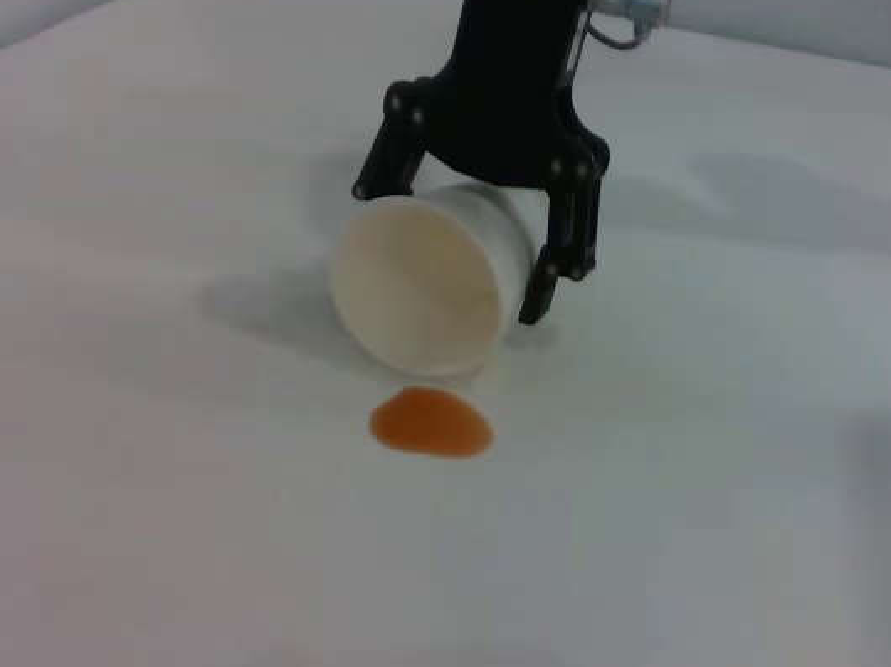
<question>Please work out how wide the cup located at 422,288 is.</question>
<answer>It's about 8.0 cm across.</answer>
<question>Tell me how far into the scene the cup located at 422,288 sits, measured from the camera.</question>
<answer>Depth: 39.8 cm.</answer>
